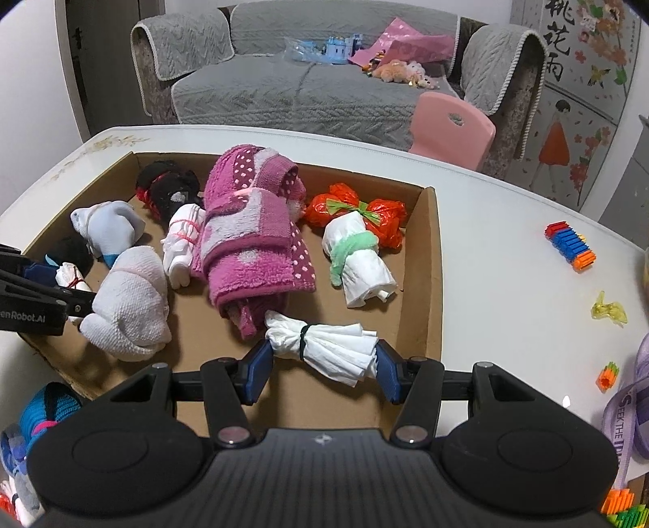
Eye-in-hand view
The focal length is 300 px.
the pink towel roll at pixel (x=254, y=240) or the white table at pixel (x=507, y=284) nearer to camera the pink towel roll
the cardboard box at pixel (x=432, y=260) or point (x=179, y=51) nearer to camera the cardboard box at pixel (x=432, y=260)
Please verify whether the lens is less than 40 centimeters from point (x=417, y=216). yes
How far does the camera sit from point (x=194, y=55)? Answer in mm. roughly 1020 millimeters
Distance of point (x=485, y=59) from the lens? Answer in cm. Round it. roughly 65 centimeters
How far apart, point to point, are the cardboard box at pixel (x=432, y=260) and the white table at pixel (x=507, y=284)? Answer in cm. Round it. roughly 11 centimeters
